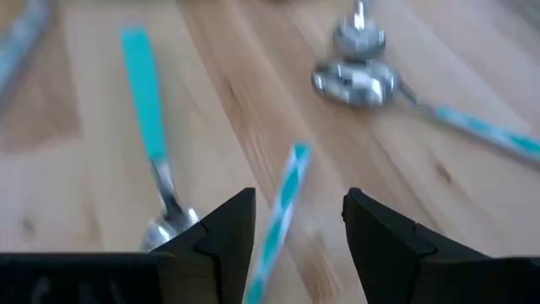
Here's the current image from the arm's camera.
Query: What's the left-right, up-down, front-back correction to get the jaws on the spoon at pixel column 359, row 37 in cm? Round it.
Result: right: 5 cm, then up: 7 cm, then forward: 12 cm
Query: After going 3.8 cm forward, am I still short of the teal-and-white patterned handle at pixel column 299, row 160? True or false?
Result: true
